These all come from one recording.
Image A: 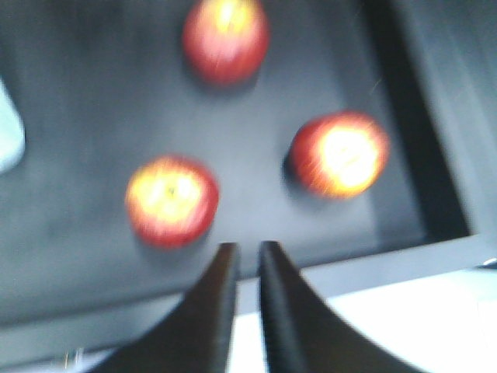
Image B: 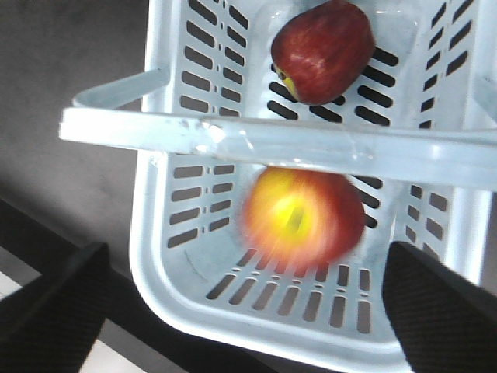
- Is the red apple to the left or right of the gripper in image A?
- Left.
